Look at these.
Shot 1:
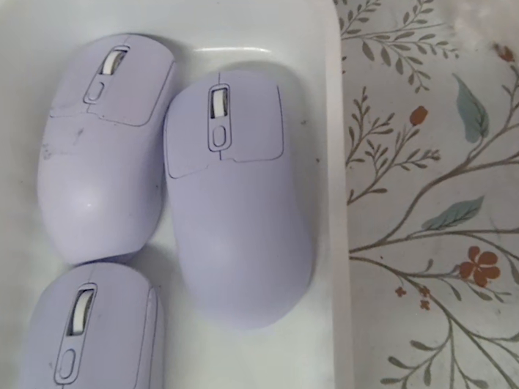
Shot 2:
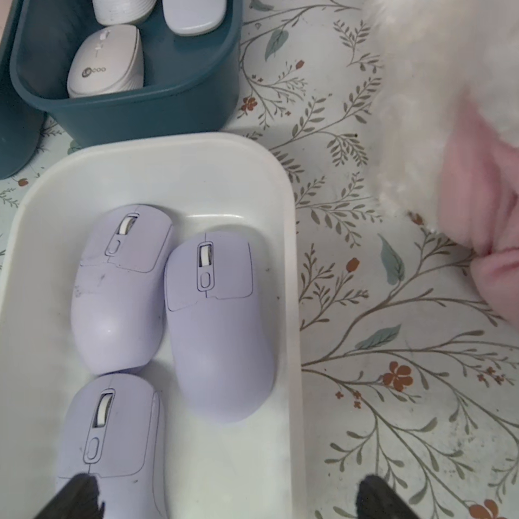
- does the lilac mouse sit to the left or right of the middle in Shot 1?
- Left
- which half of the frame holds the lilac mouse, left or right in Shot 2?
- Left
